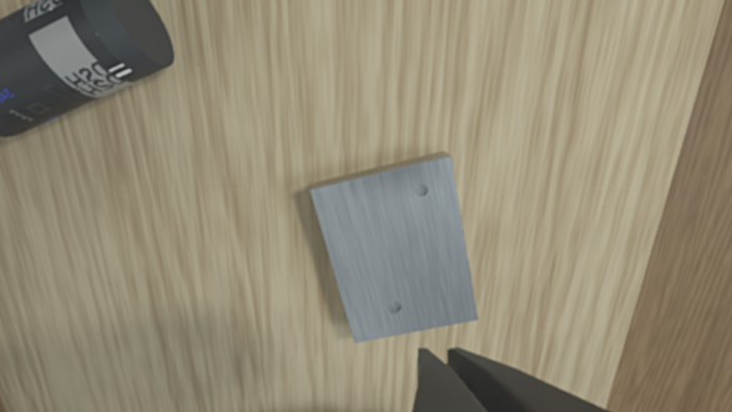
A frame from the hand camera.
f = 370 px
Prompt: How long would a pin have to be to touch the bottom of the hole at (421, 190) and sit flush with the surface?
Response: approximately 0.4 cm

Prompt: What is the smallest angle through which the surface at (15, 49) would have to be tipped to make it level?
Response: approximately 5 degrees

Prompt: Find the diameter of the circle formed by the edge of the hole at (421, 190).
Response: approximately 0.8 cm

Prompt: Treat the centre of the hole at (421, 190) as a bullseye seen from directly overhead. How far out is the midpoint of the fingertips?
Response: approximately 2.4 cm

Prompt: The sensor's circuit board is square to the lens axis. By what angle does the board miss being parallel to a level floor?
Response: approximately 15 degrees

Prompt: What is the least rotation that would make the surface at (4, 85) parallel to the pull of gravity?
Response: approximately 69 degrees

